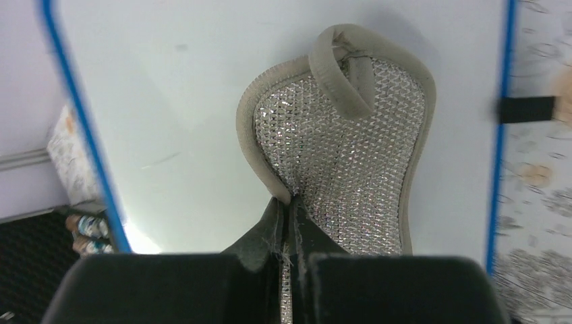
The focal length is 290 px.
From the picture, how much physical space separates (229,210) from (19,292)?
79.0 centimetres

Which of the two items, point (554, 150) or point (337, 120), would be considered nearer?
point (337, 120)

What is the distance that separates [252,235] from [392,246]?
100 mm

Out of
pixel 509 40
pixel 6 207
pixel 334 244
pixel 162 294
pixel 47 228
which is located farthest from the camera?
pixel 6 207

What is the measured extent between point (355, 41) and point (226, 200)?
0.096 metres

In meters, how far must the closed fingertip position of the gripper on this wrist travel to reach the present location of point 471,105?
0.134

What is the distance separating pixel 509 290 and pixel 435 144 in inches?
4.51

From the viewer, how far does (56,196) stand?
817mm

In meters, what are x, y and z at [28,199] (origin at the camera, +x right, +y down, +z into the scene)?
(-0.701, 0.092, 0.777)

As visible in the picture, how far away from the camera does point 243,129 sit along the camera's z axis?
0.125 metres

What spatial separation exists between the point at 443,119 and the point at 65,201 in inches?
38.68

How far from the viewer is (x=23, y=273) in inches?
25.07

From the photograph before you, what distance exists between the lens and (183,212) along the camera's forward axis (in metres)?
0.146

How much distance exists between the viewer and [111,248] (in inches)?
21.01

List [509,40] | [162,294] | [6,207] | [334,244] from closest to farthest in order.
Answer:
[162,294] → [334,244] → [509,40] → [6,207]

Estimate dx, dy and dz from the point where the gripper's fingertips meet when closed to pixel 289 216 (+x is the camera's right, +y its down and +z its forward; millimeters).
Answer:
(1, 2, -33)

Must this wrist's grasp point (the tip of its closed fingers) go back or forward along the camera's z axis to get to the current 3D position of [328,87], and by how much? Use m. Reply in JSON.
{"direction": "back", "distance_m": 0.027}

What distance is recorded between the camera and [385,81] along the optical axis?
13.2cm

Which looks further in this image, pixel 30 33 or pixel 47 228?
pixel 47 228

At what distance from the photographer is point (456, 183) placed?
20.3cm

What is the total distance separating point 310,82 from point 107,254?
0.347 feet

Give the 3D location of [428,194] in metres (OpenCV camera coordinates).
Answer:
(0.104, 0.021, 0.216)

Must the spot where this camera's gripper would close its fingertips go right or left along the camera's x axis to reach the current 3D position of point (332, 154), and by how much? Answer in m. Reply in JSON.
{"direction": "right", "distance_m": 0.021}

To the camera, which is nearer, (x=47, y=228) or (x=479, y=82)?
(x=479, y=82)

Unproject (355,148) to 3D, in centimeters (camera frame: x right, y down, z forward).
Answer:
(3.1, -0.8, 13.8)

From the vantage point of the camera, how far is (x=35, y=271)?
2.105ft

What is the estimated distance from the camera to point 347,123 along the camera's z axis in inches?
5.23
